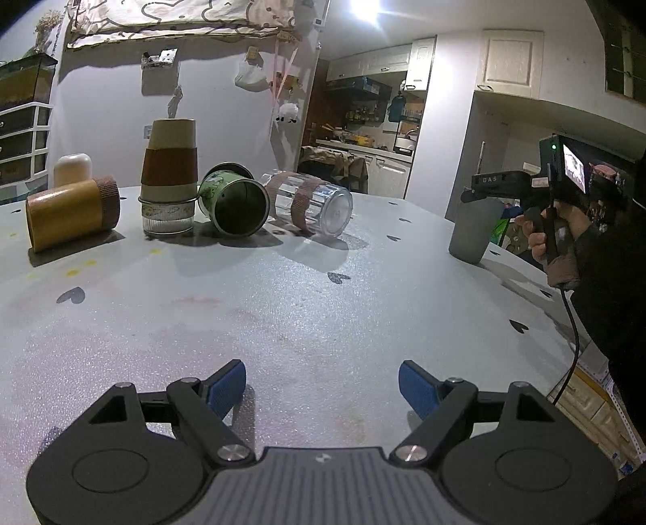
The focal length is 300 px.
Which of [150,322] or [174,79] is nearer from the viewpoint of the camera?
[150,322]

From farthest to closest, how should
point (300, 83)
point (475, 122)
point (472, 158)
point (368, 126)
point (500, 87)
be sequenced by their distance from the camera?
point (368, 126) > point (472, 158) > point (475, 122) > point (500, 87) > point (300, 83)

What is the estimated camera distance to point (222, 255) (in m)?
0.309

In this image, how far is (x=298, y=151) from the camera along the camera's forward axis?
130.1 cm

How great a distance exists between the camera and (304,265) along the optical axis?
32.2 cm

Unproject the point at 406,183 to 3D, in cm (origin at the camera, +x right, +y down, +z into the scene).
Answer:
(64.6, -84.0, 212.1)

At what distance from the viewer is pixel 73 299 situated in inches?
7.37

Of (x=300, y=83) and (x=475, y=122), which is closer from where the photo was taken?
(x=300, y=83)

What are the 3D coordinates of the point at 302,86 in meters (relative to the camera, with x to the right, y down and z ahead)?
(-0.084, -0.930, 1.114)

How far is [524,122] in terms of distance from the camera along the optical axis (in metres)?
1.516

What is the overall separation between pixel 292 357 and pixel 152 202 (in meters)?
0.270

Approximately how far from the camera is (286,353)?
0.193 m

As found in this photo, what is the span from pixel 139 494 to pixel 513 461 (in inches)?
3.09

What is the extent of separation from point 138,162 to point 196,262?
1.064 metres

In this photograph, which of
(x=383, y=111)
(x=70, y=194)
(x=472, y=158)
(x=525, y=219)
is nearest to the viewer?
(x=70, y=194)

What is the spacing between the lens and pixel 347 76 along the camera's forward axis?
8.606 ft

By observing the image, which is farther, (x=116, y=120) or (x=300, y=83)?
(x=300, y=83)

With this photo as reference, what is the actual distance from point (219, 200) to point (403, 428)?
310mm

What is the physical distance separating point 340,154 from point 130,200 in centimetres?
124.5

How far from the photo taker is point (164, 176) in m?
0.304

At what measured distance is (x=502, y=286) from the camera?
387 millimetres

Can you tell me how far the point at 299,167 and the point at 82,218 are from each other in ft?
4.199

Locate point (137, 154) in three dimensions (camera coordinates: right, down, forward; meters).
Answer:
(-0.749, -0.572, 0.962)
